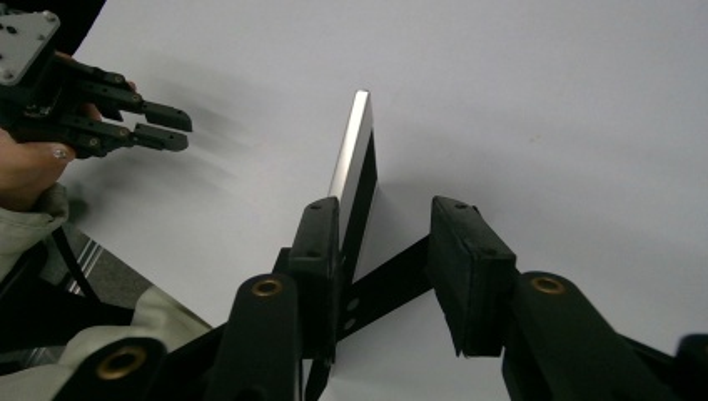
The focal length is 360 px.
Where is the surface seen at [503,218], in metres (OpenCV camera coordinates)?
(0.113, 0.012, 0.270)

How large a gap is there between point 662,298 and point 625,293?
0.020 metres

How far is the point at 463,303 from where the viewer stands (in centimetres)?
7.5

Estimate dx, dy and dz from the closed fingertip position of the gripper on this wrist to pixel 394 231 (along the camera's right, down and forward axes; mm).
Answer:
(25, 16, 181)

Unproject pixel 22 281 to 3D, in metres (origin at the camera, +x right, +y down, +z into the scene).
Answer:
(-0.320, 0.078, 0.349)

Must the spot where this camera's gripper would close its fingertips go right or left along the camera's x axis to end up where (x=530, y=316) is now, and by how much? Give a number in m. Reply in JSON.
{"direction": "right", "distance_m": 0.021}

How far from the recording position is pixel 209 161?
14.51 inches

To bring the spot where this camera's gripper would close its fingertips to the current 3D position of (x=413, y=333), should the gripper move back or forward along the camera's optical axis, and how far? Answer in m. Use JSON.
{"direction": "forward", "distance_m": 0.158}

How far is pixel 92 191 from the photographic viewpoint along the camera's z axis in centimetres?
40.6

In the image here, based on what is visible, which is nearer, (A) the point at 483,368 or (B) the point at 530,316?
(B) the point at 530,316

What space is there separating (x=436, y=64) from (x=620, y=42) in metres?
0.137

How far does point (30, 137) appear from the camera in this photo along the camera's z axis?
28.9cm

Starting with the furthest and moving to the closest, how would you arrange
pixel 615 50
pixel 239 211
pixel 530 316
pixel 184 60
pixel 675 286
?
pixel 184 60
pixel 239 211
pixel 615 50
pixel 675 286
pixel 530 316

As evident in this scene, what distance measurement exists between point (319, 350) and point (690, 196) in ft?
0.925

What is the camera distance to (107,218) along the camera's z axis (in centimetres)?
39.1

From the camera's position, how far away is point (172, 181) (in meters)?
0.376

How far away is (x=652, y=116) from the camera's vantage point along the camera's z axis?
0.837ft

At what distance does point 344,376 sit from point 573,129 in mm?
255

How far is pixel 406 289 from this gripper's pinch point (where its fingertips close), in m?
0.179

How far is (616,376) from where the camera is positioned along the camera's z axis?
49 millimetres

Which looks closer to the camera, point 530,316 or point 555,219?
point 530,316

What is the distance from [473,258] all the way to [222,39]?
42.0 cm

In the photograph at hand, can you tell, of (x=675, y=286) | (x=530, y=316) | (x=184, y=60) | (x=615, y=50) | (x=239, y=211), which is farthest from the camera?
(x=184, y=60)

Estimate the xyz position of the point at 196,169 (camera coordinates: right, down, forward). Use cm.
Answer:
(-16.0, -3.3, 37.1)

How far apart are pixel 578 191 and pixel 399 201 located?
0.425 ft

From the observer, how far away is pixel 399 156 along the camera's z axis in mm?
307

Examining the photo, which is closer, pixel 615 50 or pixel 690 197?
pixel 690 197
